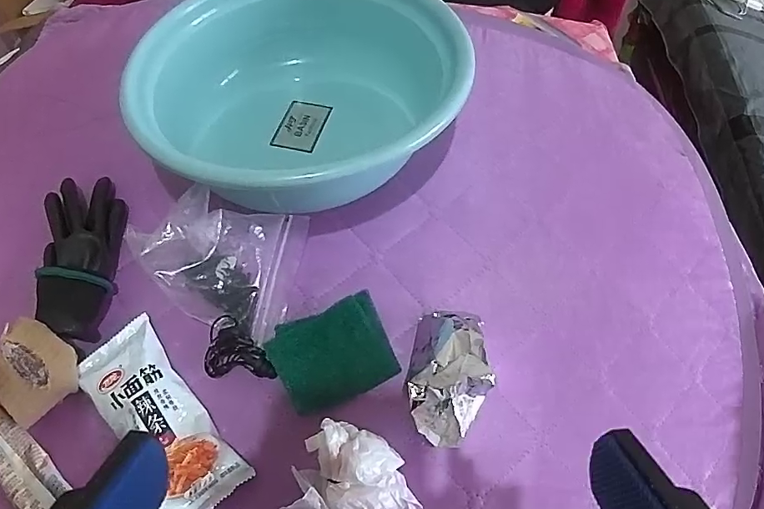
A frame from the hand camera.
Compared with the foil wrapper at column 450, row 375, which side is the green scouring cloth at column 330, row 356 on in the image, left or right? Left.
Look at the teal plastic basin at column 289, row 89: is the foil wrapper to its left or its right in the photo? Right.
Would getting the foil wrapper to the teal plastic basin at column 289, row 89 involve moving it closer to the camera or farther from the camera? Farther.
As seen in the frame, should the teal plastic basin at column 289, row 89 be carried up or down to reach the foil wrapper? Down.
